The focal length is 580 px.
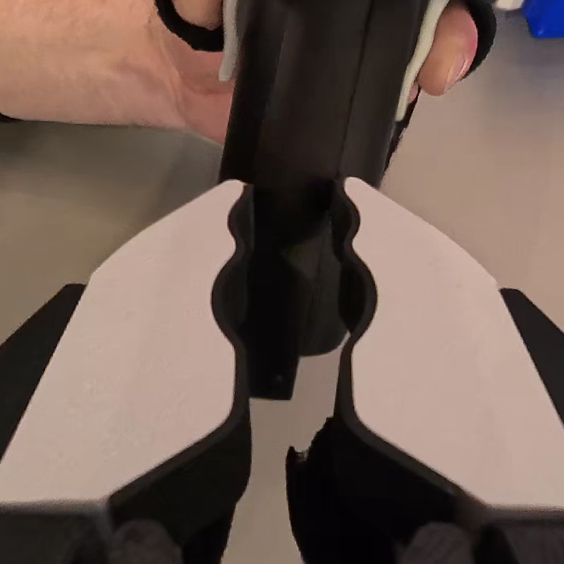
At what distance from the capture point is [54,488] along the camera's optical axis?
6.7 centimetres

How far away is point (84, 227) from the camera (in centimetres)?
31.7

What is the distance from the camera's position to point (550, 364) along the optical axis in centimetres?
8.2

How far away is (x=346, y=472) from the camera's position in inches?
3.02

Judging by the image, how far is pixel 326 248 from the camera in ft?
0.468

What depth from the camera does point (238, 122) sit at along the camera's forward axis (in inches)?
5.64

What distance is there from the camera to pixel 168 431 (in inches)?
2.87

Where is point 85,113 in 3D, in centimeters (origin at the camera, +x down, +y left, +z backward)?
(-8.8, 10.0, -28.9)

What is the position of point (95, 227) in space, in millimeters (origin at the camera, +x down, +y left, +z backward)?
(-32, 102, -317)

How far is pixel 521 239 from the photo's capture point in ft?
1.053

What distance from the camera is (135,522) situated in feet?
0.209
